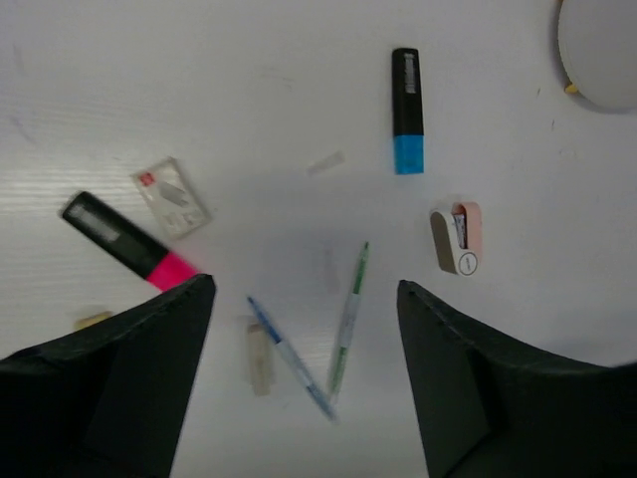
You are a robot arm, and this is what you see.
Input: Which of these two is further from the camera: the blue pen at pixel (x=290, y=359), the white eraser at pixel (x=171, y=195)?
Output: The blue pen
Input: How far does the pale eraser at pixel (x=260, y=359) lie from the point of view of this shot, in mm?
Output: 308mm
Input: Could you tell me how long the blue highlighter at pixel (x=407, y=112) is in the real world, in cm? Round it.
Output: 10cm
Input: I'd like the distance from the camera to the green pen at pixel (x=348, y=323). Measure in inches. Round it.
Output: 14in
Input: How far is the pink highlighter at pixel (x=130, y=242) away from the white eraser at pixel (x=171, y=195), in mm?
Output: 44mm
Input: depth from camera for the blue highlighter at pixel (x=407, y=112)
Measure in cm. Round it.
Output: 33cm
